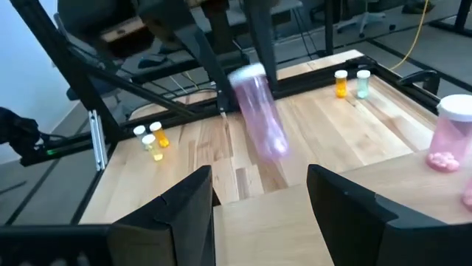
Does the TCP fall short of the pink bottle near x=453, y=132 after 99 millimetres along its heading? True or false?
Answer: False
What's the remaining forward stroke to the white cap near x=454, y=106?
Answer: About 72 millimetres
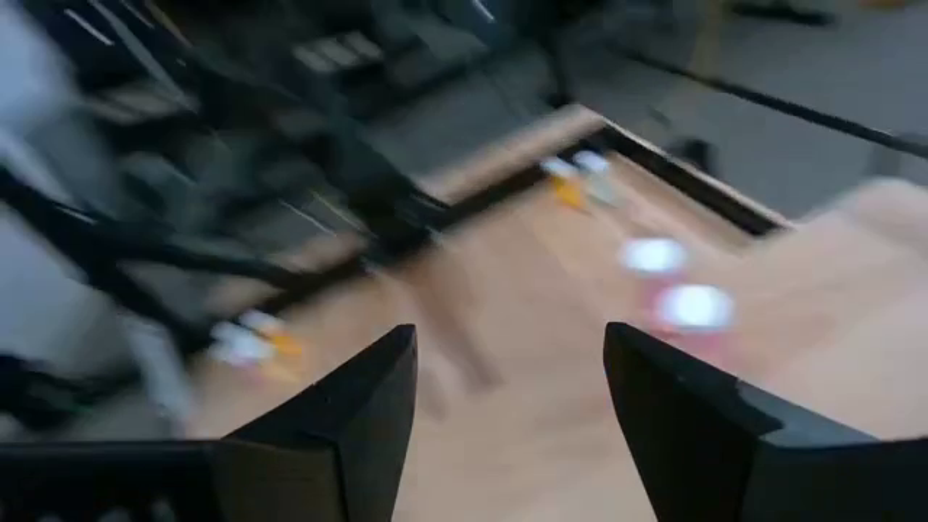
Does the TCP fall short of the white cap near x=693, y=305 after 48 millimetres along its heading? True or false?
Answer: True
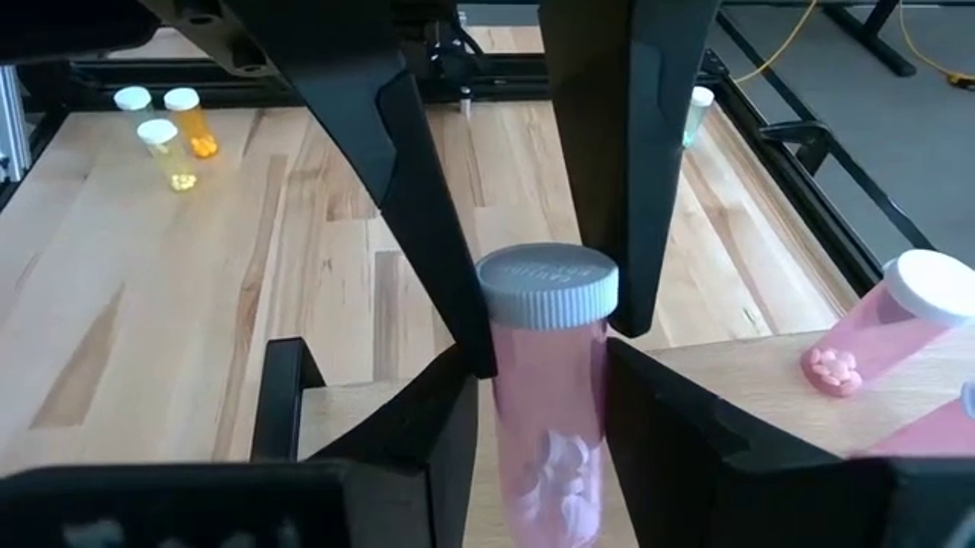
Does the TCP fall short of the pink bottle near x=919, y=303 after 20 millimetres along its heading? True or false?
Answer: True
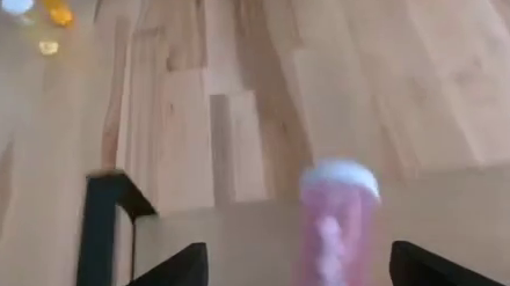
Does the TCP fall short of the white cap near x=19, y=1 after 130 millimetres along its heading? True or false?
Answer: True
